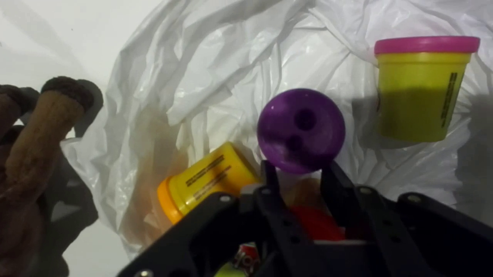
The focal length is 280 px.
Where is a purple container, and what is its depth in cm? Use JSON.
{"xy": [300, 128], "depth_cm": 14.8}
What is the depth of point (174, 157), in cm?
20.2
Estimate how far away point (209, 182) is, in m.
0.18
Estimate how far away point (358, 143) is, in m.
0.20
